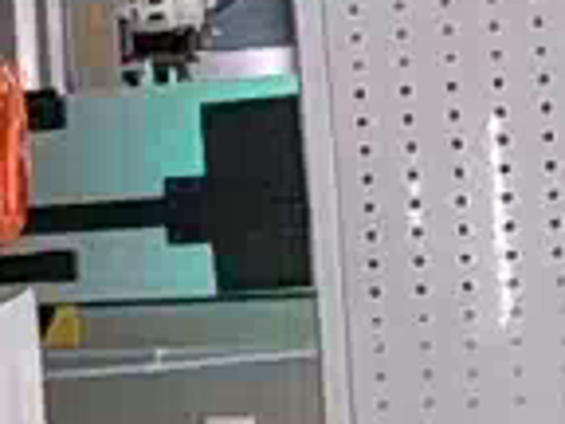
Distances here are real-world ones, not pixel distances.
dist the spot at (205, 382) to the spot at (100, 422) = 29 cm.
the spot at (100, 422) distance from lens = 215 cm.
lens-to-spot at (523, 292) distance = 52 cm.
the spot at (107, 398) depth from viewpoint = 214 cm.
